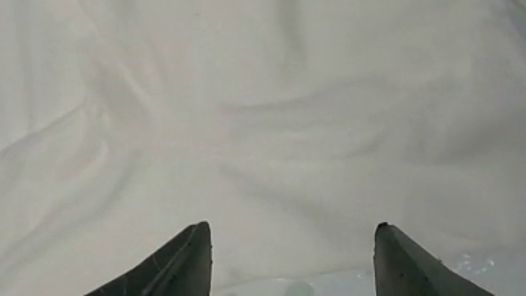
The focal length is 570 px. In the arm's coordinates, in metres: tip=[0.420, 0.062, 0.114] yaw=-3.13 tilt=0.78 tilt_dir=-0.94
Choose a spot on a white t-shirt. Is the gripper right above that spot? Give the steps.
White t-shirt: at (295, 31)
Where the gripper would land: (415, 159)
Offset right in the picture ≈ -0.053 m
Offset up in the picture ≈ 0.051 m
Picture right, in the arm's axes = (cos(yaw), sin(yaw)) = (cos(-3.13), sin(-3.13)) = (-1.000, -0.012)
Picture up, in the arm's axes = (-sin(yaw), cos(yaw)) = (0.012, -1.000)
Move = offset right × picture right + offset up × picture up = -0.053 × (-1.000, -0.012) + 0.051 × (0.012, -1.000) = (0.054, -0.050) m
Goal = tip + move = (0.420, 0.062) + (0.054, -0.050) = (0.474, 0.012) m
Distance to move = √(0.054² + (-0.050)²) = 0.074 m
Lined up (within 0.02 m)? 0.074 ≥ 0.02, so no
